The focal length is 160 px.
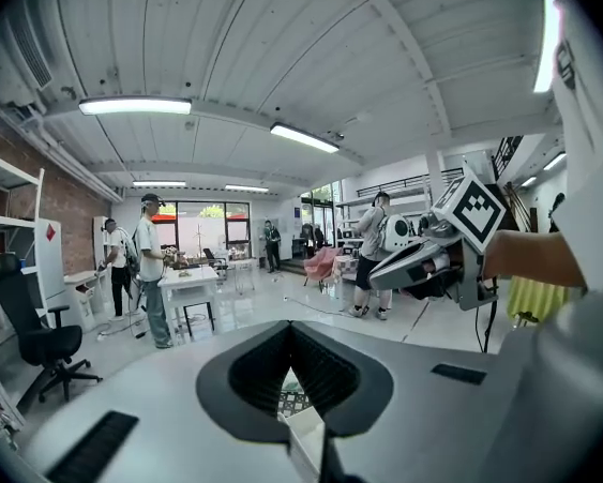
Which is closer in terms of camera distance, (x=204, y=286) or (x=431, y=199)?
(x=204, y=286)

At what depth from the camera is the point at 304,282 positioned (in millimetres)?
3907

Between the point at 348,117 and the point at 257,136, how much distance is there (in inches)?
59.28

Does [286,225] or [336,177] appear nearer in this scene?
[336,177]

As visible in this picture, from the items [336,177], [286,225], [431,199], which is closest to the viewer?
[431,199]

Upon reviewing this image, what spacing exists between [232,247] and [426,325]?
5099 mm

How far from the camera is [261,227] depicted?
507.5 centimetres

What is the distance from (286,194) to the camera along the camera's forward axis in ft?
16.77

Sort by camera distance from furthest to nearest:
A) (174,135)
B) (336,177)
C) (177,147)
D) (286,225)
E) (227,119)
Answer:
(286,225) → (336,177) → (177,147) → (174,135) → (227,119)

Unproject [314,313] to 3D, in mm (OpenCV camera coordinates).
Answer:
(198, 1075, 2297)

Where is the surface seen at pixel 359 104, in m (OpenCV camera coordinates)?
(0.812, -1.868, 1.758)

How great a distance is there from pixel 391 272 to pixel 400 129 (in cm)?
328.3

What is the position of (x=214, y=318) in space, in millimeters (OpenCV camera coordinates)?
(-1167, 1055, 1897)

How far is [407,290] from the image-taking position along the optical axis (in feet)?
0.70

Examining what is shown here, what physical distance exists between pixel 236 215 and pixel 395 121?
4.83 metres

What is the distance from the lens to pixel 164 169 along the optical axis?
2.49m

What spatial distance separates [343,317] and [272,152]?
3.23 metres

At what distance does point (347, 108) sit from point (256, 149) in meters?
1.81

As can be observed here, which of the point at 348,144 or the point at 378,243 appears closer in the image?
the point at 378,243

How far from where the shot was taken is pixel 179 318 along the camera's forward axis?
1.78 metres

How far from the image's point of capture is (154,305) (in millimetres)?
1243

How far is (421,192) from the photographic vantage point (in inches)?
96.21

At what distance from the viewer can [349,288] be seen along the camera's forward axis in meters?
3.19
